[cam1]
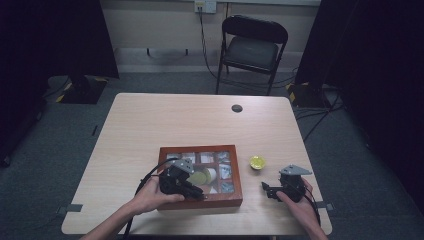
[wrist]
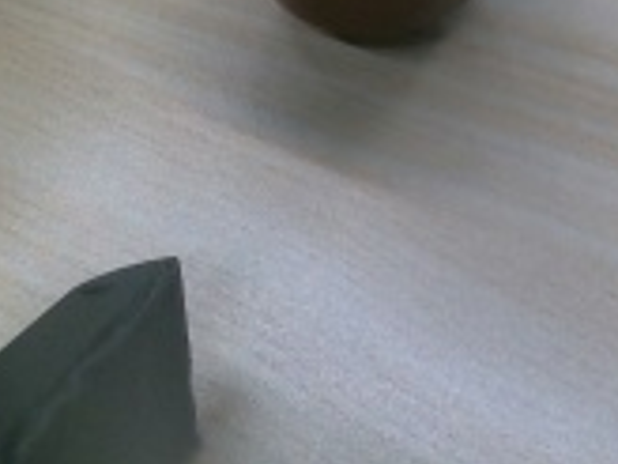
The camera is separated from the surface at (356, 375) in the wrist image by 111 millimeters.
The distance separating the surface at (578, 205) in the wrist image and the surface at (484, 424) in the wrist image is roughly 36 millimeters.
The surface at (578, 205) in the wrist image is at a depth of 118 millimeters.
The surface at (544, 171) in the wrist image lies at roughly 122 millimeters from the camera.
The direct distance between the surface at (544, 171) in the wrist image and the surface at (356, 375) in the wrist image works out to 42 millimeters.
